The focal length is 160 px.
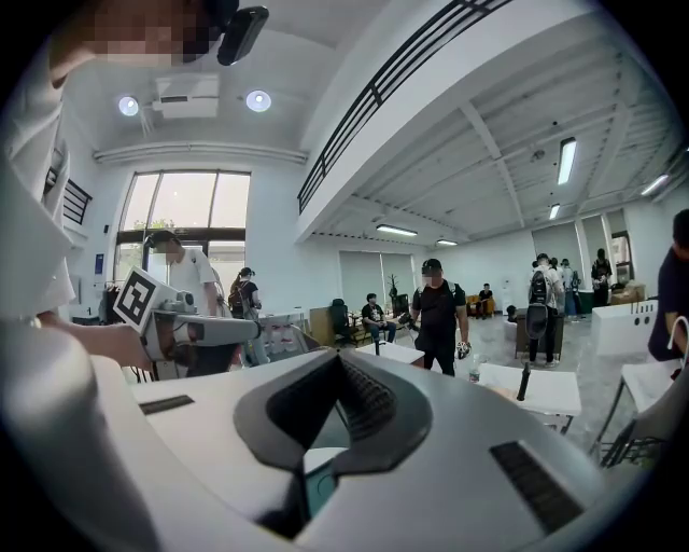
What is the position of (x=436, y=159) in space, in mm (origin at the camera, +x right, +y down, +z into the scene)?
(1156, -1371, 1606)

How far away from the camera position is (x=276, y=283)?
3.57m

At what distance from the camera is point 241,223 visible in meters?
3.48

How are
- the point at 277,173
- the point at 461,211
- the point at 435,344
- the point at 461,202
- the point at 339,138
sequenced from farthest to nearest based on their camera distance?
the point at 277,173, the point at 461,211, the point at 461,202, the point at 339,138, the point at 435,344

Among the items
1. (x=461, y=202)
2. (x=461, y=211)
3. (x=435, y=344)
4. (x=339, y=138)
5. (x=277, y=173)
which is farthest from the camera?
(x=277, y=173)

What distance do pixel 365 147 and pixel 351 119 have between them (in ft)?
3.12

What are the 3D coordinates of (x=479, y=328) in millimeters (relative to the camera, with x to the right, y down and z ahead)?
(3662, 1556, 3449)

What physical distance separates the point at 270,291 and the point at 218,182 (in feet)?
10.29

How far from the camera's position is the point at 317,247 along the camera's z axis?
4.19m

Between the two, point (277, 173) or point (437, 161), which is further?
point (277, 173)

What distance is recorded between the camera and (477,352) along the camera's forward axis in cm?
234.3

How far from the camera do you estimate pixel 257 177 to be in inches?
140.54

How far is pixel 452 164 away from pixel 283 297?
3.96 m

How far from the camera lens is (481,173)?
1.71 metres

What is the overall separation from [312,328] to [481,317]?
526.5 centimetres

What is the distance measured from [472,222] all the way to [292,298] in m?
4.99

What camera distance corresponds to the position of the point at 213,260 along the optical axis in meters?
3.20

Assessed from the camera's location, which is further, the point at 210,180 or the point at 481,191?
the point at 210,180

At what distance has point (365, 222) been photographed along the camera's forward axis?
3.64 metres

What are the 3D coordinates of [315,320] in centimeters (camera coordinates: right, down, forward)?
(-66.9, 125.7, 390.2)

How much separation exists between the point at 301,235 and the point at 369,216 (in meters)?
1.51

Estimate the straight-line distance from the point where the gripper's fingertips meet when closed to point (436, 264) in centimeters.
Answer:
162.0

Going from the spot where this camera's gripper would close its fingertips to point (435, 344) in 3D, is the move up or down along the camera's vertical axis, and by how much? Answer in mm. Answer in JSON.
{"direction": "down", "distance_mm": 715}

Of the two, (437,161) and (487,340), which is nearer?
(437,161)

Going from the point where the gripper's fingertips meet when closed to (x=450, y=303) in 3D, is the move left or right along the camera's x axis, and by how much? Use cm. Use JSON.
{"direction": "right", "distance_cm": 104.2}

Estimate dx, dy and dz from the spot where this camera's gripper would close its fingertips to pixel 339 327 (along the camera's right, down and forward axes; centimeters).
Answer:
(-7.7, 143.6, 399.1)

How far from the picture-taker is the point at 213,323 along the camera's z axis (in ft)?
0.50
